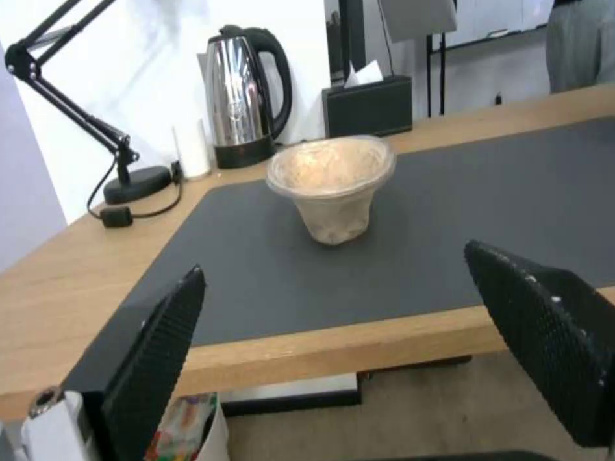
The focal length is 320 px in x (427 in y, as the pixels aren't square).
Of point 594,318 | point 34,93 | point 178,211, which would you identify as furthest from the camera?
point 34,93

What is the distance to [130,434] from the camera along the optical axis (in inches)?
2.82

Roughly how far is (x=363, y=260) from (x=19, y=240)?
984 mm

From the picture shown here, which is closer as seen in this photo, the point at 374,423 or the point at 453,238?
the point at 453,238

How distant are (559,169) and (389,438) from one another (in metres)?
0.94

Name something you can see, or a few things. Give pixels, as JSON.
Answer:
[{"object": "tan paper bowl", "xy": [331, 179]}]

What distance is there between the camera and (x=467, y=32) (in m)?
2.51

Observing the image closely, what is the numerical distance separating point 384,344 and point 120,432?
6.85 inches

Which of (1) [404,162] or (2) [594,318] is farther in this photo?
(1) [404,162]

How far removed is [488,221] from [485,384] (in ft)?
3.72

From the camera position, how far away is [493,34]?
247.9 centimetres

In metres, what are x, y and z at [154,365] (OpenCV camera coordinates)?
(-0.039, 0.026, 0.080)

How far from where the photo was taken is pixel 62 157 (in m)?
0.90

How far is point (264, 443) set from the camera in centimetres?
118.6

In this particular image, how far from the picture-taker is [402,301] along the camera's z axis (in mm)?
251

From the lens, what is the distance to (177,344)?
0.09 meters

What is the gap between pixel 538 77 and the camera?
2.63m

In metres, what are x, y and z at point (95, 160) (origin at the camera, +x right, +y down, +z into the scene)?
(-0.612, -0.152, 0.899)
